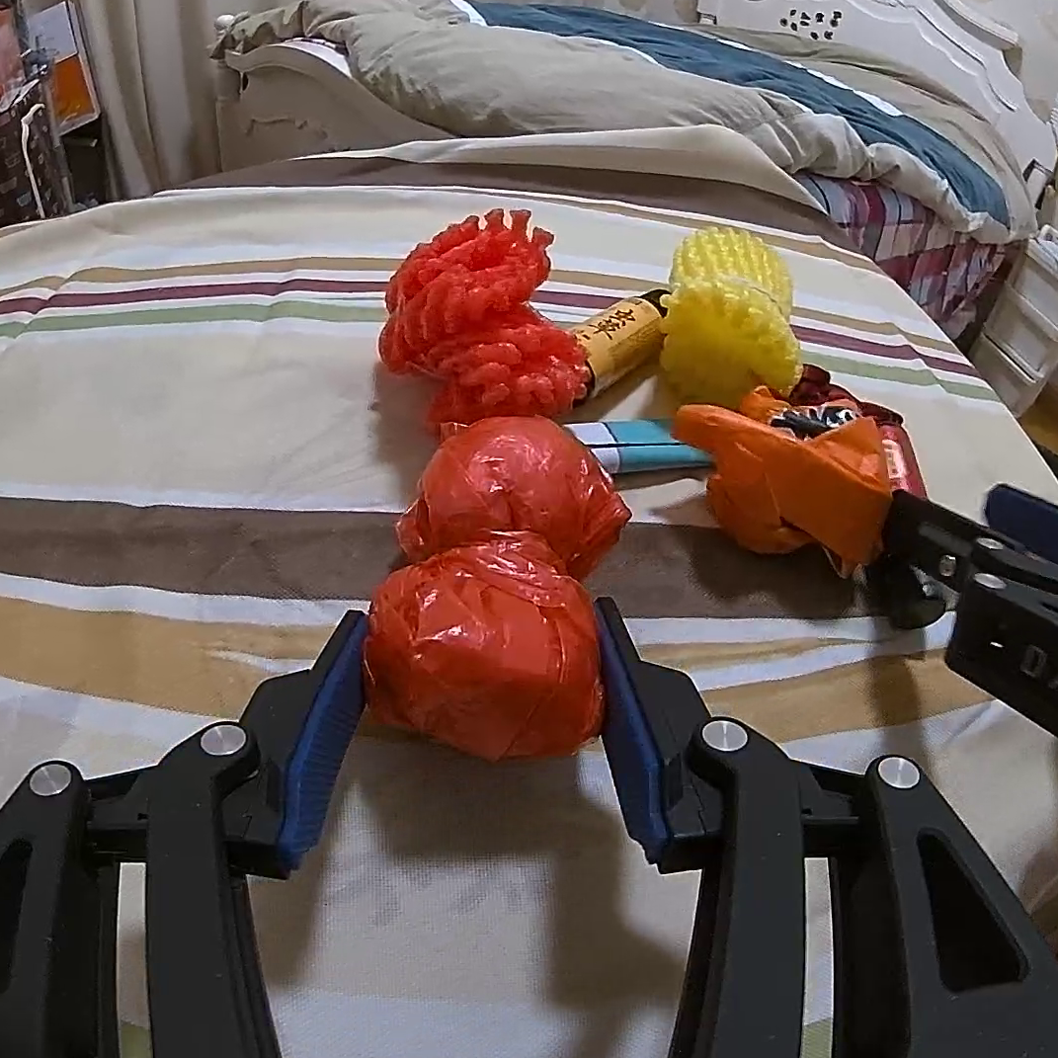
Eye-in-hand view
What's the minimum gripper opening that fits around the orange bag near 482,654? Tell me briefly.
=> Just about 3.6cm.
how far between the orange bag near 482,654 and the striped bedsheet near 71,480
Tell me briefly.
=> Around 14.8cm, point to point.
how far away is the striped bedsheet near 71,480 from the camera in this shot
Tell me briefly.
=> 16.2cm from the camera.
